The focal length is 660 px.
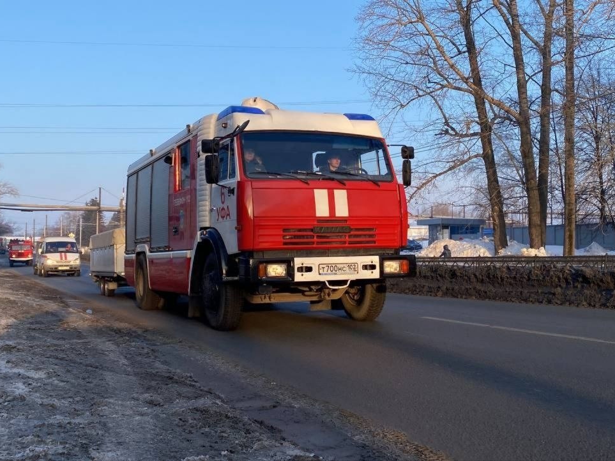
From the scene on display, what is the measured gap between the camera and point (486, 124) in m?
25.7

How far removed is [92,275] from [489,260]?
12.0m

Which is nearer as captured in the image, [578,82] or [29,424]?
[29,424]

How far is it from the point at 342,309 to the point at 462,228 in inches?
2156

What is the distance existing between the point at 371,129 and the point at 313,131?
970 mm

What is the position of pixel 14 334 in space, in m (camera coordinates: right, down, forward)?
(-4.20, 1.49, 9.50)

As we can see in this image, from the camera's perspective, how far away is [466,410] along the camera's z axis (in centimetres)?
520

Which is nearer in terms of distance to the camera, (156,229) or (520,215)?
(156,229)

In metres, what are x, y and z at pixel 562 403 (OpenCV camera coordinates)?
(2.07, 1.40, 5.26)

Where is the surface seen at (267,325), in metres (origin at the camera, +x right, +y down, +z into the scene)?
(-0.64, 1.54, 10.63)

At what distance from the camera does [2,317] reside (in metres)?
11.8

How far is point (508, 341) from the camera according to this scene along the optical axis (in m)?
8.35

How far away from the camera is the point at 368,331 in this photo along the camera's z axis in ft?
31.4

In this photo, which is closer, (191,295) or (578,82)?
(191,295)

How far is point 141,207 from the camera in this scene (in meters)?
13.7

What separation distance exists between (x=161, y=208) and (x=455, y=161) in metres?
16.7

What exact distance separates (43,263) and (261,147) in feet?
89.8

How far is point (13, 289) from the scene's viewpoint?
20809 millimetres

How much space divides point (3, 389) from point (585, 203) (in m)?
26.3

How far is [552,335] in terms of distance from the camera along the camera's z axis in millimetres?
8722

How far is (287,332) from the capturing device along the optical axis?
984cm

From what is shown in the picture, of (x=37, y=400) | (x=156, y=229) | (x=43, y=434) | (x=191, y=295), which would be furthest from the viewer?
(x=156, y=229)

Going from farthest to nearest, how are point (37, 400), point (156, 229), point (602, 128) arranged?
point (602, 128), point (156, 229), point (37, 400)
